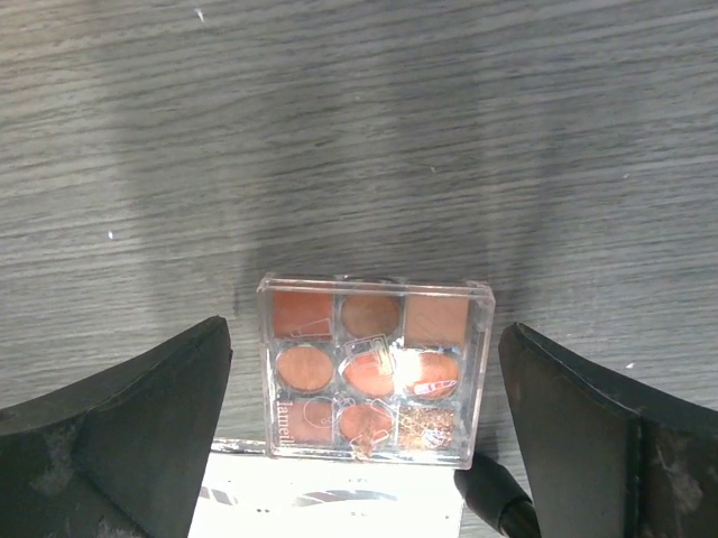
**From where this photo was taken, how far away is the spot at pixel 47,123? Roughly is fine. Tell me briefly.**
Maybe 14 cm.

**From where this photo was taken, how far away is the spot at pixel 64,104? Roughly is fine. Tell me briefly.**
Maybe 14 cm.

**From where this photo was taken, how far away is the spot at pixel 413,374? Roughly is fine. Tell me briefly.**
Maybe 16 cm.

**From where this photo was taken, how far away is the spot at pixel 591,58? Roughly is fine. Tell me briefly.**
Maybe 13 cm.

